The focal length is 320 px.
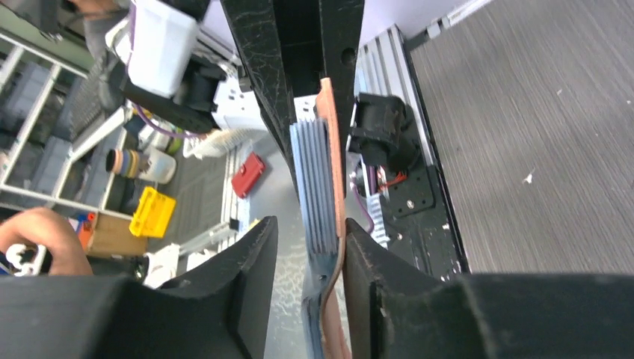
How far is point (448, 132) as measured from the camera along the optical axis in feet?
1.651

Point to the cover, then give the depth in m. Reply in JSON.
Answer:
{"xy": [330, 173], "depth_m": 0.150}

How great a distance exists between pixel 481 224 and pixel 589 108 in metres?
0.187

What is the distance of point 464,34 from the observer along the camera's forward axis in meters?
0.543

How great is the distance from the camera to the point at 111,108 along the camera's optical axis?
0.533 m

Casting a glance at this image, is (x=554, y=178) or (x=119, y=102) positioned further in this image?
(x=119, y=102)

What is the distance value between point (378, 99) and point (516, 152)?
0.195 meters

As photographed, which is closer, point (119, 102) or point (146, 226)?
point (119, 102)

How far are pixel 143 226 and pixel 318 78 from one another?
3317mm

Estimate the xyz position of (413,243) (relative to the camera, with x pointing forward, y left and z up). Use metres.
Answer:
(0.479, -0.148, -0.089)

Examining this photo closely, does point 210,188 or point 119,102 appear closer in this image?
point 119,102

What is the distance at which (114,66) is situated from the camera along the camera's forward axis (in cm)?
52.8

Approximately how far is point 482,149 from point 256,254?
1.472 feet

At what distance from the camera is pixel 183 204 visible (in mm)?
3038

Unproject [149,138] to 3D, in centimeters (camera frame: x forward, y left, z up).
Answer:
(345.4, 175.1, 48.1)

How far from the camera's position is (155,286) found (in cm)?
87.0

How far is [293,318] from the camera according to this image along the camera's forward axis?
0.587 m

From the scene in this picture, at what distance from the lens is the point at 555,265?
357mm
